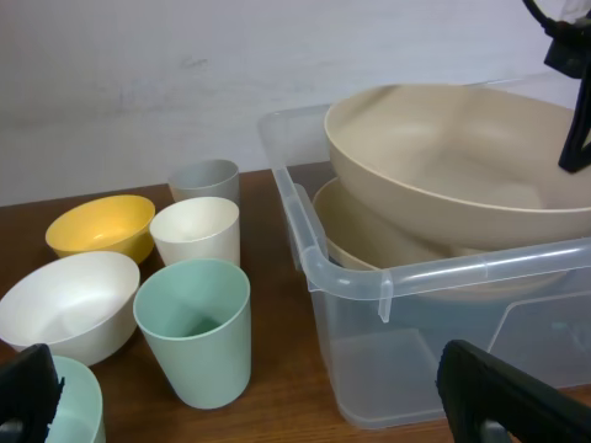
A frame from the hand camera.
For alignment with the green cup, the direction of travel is left.
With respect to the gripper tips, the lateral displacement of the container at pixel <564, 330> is six inches right.
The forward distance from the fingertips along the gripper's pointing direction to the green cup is seven inches.
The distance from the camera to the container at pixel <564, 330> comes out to eight inches.
